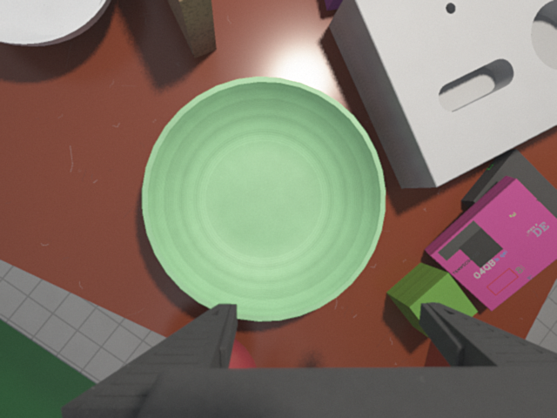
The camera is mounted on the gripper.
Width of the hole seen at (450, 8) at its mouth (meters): 0.006
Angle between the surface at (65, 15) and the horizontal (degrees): 0
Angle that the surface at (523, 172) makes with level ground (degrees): 0
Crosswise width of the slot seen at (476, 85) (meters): 0.017
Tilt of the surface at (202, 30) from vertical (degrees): 0
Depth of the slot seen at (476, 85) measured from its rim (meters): 0.015
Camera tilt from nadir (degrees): 8
